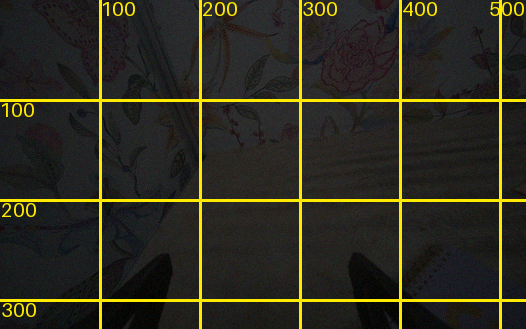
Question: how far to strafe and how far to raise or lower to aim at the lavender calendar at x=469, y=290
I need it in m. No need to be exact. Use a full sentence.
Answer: Centering the claw on the lavender calendar at x=469, y=290 means moving it 0.18m to the right and 0.08m down.

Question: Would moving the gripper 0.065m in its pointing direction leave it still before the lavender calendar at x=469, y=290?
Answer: No.

